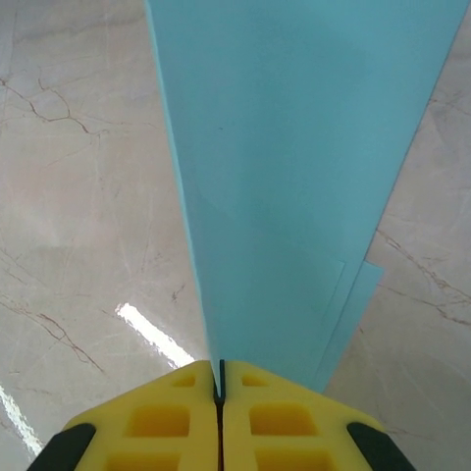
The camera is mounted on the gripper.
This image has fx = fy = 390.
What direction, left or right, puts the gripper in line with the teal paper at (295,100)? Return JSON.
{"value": "right"}

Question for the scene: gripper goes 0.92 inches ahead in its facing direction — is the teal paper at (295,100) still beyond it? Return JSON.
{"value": true}

